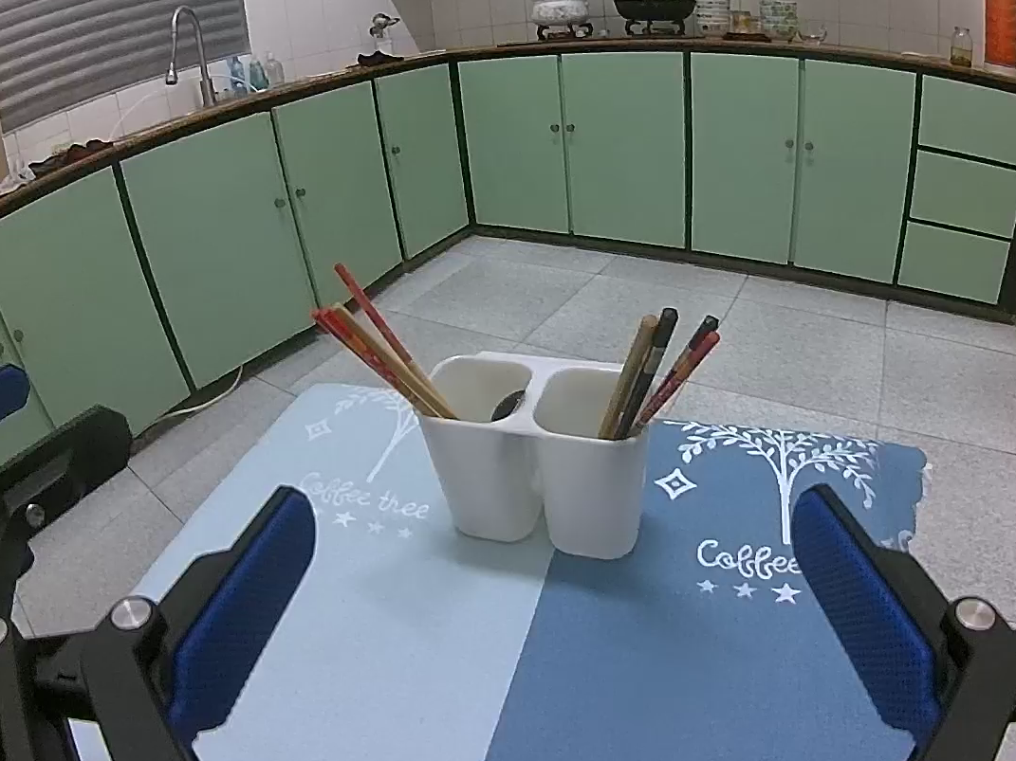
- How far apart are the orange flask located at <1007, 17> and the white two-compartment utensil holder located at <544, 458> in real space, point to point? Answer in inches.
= 75.6
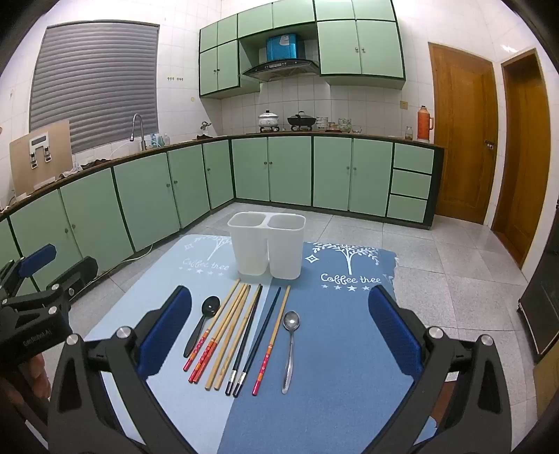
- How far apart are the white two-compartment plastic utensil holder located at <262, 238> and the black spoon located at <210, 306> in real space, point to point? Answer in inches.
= 6.6
